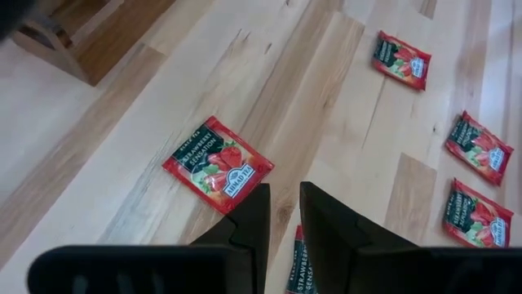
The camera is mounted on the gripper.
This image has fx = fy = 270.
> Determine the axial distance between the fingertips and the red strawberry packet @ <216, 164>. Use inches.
Approx. 4.7 in
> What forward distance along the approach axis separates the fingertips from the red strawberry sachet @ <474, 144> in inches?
Approx. 7.7 in
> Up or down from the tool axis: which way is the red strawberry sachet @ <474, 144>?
Down
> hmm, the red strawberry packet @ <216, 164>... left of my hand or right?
Left
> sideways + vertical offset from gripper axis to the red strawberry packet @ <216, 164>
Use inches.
2.0 in left, then 1.5 in down
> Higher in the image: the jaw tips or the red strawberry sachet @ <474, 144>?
The red strawberry sachet @ <474, 144>
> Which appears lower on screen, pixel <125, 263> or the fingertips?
Pixel <125, 263>
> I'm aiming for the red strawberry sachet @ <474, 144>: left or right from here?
Right
